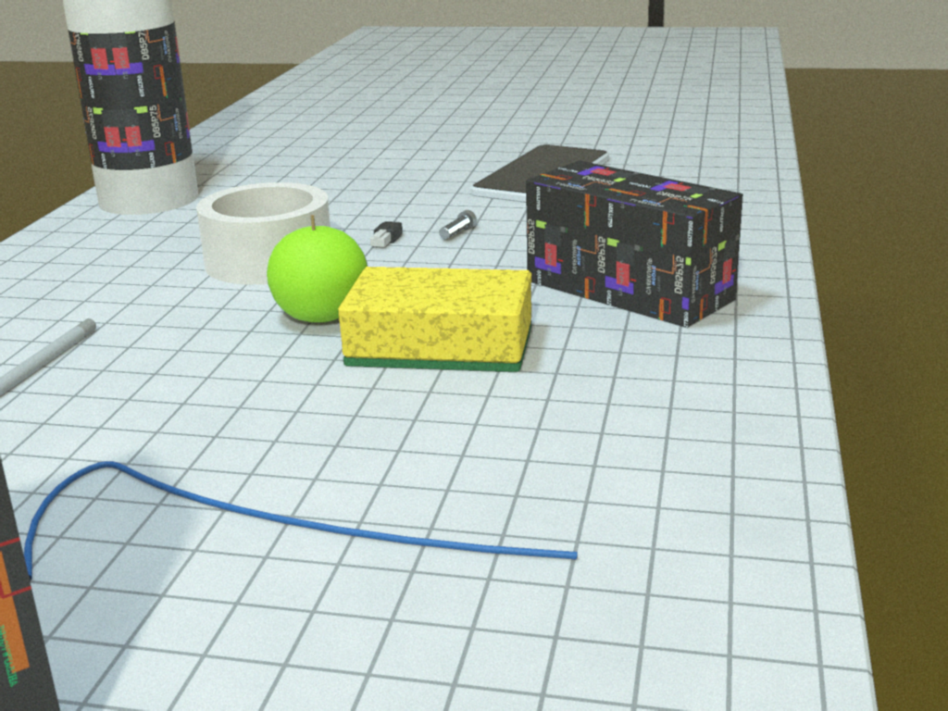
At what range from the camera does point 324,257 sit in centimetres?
75.5

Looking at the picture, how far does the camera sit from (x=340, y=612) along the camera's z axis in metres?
0.503

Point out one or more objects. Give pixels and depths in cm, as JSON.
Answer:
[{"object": "box", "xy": [634, 241], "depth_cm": 76.6}]

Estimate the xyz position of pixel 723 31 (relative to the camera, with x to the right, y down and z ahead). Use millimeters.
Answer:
(370, -481, 1736)

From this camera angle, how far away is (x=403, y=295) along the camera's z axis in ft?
2.371

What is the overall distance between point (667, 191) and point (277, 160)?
0.512 metres

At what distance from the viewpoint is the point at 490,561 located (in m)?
0.534

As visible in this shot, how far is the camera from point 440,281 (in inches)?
29.21

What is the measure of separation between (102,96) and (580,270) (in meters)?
0.450

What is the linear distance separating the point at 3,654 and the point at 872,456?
6.168ft

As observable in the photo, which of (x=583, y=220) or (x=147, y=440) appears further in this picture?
(x=583, y=220)

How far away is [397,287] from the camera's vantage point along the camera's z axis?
73.6 centimetres

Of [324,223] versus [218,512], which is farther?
[324,223]

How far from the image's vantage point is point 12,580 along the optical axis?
0.387 m

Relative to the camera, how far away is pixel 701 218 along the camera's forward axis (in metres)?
0.737

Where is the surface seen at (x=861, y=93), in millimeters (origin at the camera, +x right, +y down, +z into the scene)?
(1516, -1027, 4577)

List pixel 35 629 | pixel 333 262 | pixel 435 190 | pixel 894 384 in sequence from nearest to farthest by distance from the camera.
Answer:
pixel 35 629 < pixel 333 262 < pixel 435 190 < pixel 894 384

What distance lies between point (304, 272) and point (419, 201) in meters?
0.294
